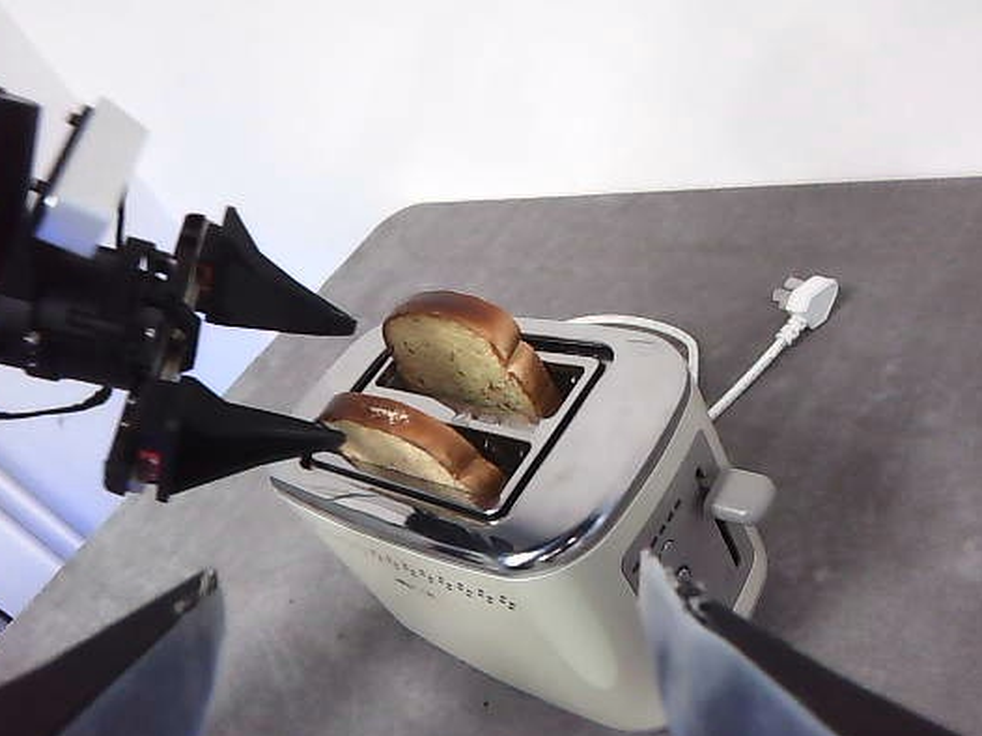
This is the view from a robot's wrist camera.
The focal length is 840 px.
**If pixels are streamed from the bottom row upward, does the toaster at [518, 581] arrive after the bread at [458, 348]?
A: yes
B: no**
B

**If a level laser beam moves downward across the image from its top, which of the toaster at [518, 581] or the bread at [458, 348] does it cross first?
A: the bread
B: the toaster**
A

